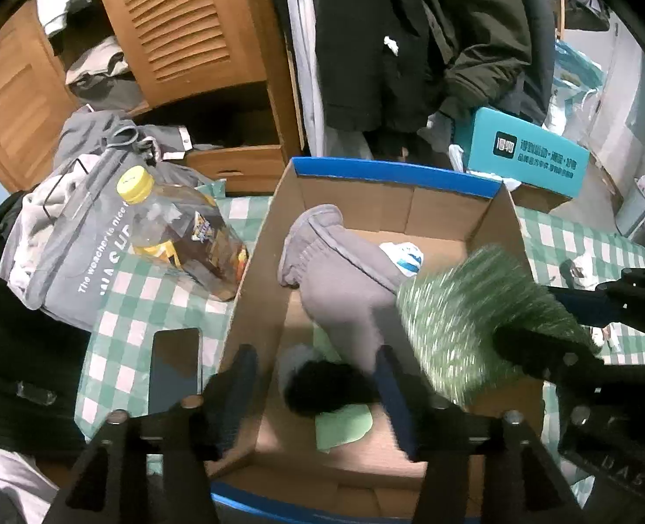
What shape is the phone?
The phone is a rectangle with rounded corners.
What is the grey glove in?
The grey glove is in the open cardboard box.
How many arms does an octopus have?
An octopus has eight arms.
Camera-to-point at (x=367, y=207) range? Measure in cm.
30.9 cm.
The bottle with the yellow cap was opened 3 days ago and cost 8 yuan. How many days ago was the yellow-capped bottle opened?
The yellow-capped bottle was opened 3 days ago.
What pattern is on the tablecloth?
Checkered
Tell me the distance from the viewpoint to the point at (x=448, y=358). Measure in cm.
12.0 cm.
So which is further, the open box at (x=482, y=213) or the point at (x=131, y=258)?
The point at (x=131, y=258).
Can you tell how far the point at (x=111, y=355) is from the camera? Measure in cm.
27.9 cm.
